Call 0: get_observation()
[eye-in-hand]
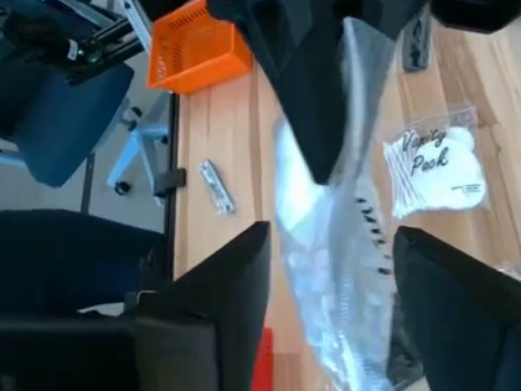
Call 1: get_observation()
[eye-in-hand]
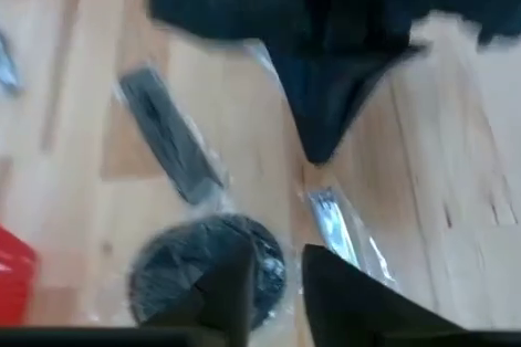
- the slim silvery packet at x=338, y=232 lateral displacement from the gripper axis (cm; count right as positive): 4.7
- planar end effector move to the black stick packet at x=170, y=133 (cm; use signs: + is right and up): [-6.4, 0.6]
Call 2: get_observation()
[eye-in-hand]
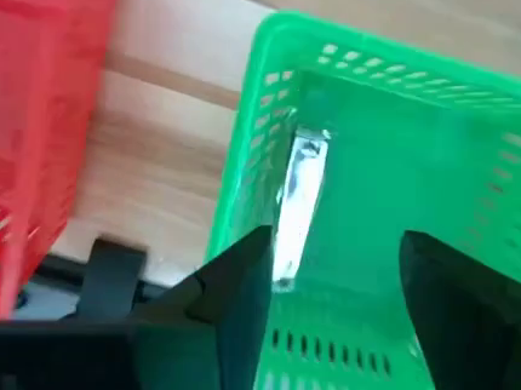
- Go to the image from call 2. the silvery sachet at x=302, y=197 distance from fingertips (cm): 6.3
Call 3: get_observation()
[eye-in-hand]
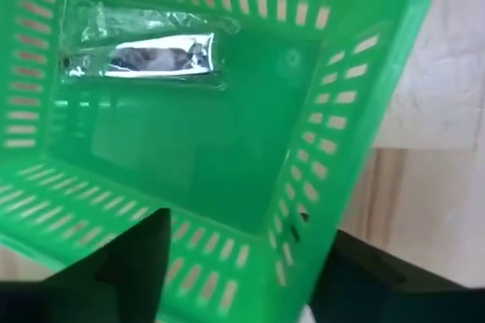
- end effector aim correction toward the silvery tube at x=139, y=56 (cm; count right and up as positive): [-3.9, 5.6]
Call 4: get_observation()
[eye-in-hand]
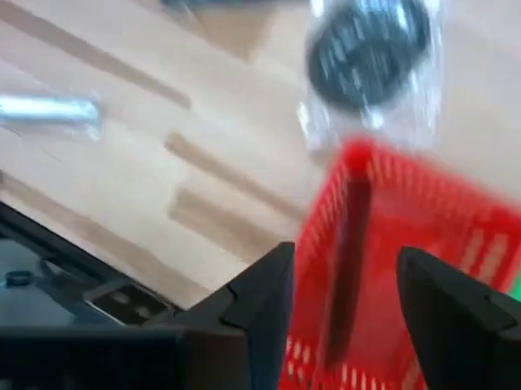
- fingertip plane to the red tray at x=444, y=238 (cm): 12.4
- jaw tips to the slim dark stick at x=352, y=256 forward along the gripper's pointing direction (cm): 12.4
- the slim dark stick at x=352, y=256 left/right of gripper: right
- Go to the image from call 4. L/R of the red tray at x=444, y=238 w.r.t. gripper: right
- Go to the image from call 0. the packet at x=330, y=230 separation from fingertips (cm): 0.2
